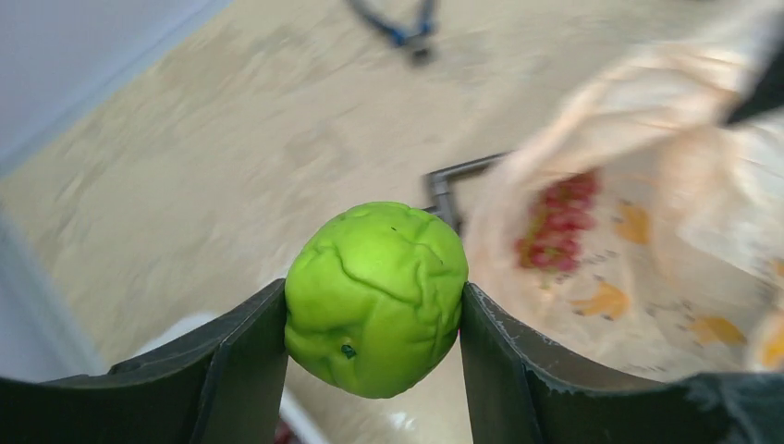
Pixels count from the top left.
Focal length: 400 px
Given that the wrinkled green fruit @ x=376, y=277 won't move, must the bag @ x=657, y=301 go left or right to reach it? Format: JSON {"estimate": "left"}
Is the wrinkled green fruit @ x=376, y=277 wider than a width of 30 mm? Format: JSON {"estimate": true}
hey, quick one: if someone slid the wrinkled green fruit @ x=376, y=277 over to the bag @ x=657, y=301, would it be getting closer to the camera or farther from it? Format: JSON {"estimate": "farther"}
